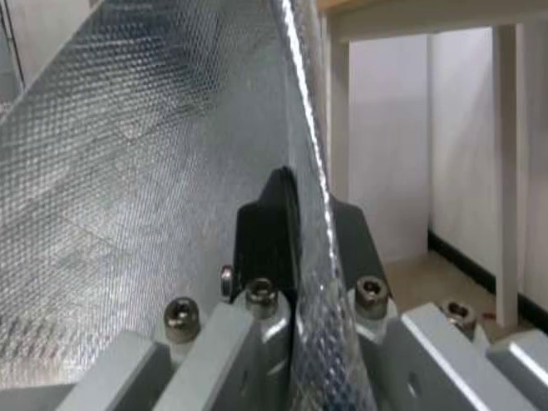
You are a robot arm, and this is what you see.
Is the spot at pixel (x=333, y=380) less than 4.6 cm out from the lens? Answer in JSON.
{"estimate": false}

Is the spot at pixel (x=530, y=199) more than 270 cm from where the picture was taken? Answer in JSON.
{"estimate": false}

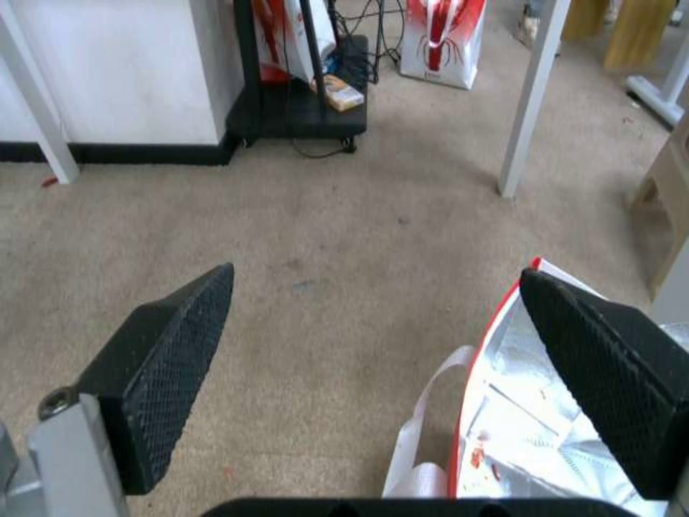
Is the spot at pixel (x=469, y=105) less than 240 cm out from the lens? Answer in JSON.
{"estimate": true}

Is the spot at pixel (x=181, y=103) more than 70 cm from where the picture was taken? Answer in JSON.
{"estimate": true}

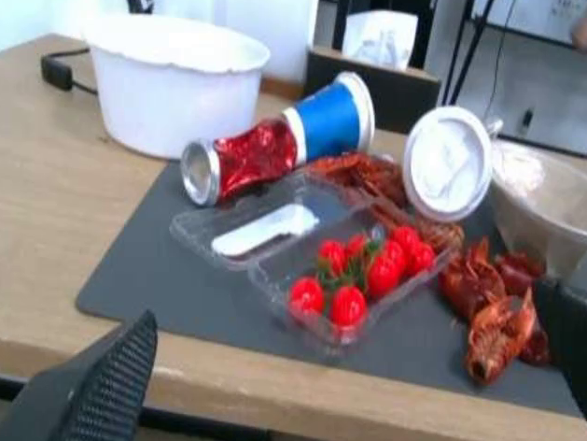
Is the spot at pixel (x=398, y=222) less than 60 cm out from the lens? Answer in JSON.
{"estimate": true}

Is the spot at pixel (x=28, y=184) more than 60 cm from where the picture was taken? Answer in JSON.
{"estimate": false}

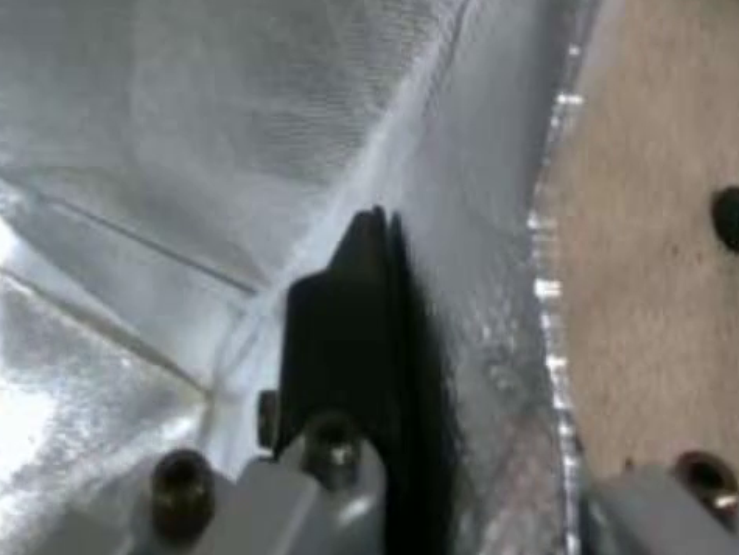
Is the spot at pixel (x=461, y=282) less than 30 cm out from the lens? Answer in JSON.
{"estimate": true}

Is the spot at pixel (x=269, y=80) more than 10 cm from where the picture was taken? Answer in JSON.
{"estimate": true}

